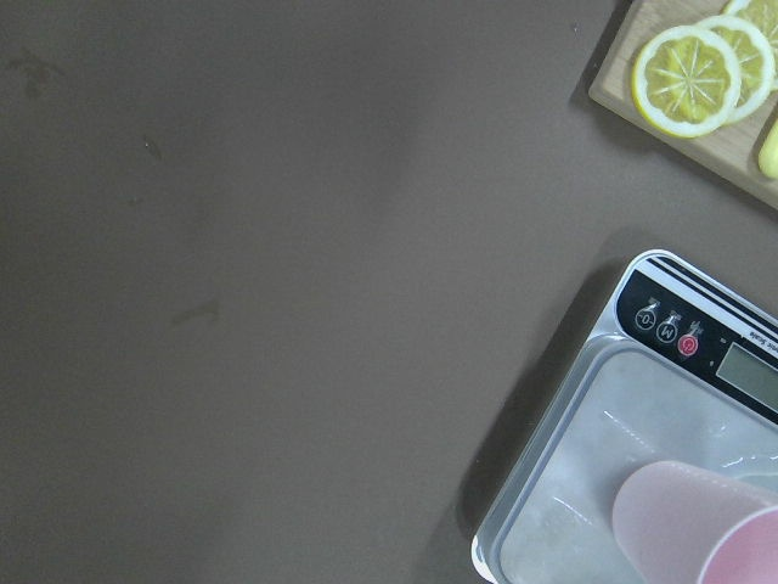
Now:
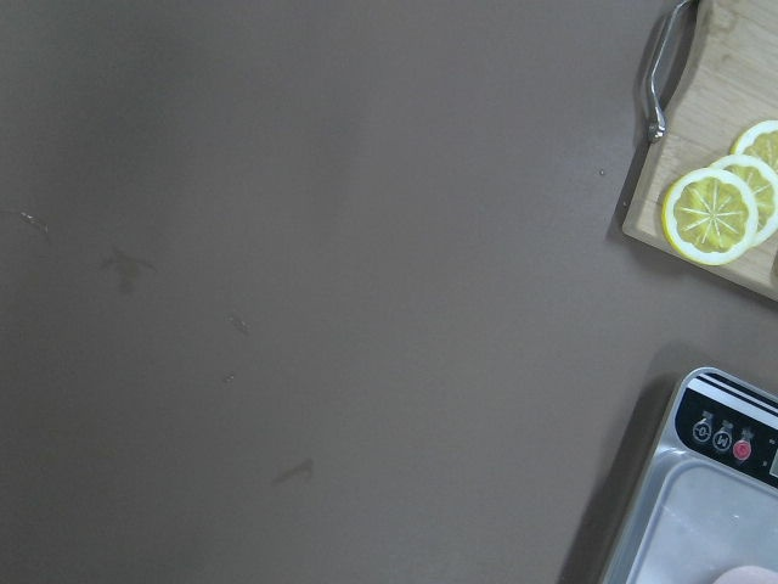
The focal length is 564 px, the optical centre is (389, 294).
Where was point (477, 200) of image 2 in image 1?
[428, 40]
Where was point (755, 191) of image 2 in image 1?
[742, 60]
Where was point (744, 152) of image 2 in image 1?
[736, 15]
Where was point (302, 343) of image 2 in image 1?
[218, 176]
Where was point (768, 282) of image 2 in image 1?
[745, 169]
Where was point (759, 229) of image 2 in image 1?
[740, 103]
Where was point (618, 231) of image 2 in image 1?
[583, 95]
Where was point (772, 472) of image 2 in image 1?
[718, 374]
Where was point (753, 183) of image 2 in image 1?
[740, 50]
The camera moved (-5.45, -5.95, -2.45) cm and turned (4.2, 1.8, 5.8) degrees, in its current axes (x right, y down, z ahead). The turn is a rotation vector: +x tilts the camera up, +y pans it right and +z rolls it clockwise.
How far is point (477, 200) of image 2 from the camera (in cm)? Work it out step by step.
Same point in image 1: (428, 40)
Lens distortion: small
Without the rotation = (428, 40) rotated by (-4.2, -1.8, -5.8) degrees = (386, 87)
Shift in y = 87 - 200 = -113 px
Pixels from centre = 87 - 294 = -207 px
Depth = (focal length * move down - pixels from centre * move ahead) / shift = (564 * (-5.95) - (-207) * (-2.45)) / (-113) = (-3355.8 - 507.15) / (-113) = -3862.95 / (-113) = 34.2 cm
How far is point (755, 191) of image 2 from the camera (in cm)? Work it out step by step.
Same point in image 1: (742, 60)
Lens distortion: small
Without the rotation = (742, 60) rotated by (-4.2, -1.8, -5.8) degrees = (686, 79)
Shift in y = 79 - 191 = -112 px
Pixels from centre = 79 - 294 = -215 px
Depth = (focal length * move down - pixels from centre * move ahead) / shift = (564 * (-5.95) - (-215) * (-2.45)) / (-112) = (-3355.8 - 526.75) / (-112) = -3882.55 / (-112) = 34.7 cm
